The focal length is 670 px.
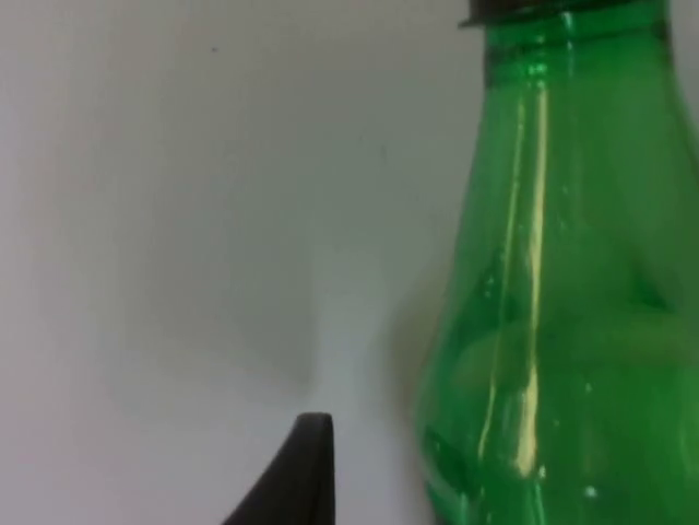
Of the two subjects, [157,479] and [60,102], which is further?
[157,479]

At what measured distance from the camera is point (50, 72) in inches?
4.92

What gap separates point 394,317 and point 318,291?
1.7 cm

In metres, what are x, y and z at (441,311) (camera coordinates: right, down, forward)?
(0.019, 0.008, 0.141)

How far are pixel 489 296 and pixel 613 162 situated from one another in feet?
0.116

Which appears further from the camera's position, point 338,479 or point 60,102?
point 338,479

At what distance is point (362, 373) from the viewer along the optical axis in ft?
0.473

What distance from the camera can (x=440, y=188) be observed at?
0.442 ft

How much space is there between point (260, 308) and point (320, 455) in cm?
4.9

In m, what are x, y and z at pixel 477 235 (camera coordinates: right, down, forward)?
(0.025, -0.008, 0.136)

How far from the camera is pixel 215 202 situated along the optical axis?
133 mm

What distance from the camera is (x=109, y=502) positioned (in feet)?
0.486

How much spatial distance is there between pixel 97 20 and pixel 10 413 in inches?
3.21

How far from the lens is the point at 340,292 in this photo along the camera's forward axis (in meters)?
0.139

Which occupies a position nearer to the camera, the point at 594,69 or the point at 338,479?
the point at 594,69

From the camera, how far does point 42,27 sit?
12.3 cm

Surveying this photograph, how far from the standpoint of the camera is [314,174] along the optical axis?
0.435 feet

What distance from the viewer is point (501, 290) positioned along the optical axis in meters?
0.135

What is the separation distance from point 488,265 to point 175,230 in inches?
2.50

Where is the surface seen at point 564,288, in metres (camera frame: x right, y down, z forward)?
(0.041, 0.003, 0.132)

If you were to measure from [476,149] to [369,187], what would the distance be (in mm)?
22
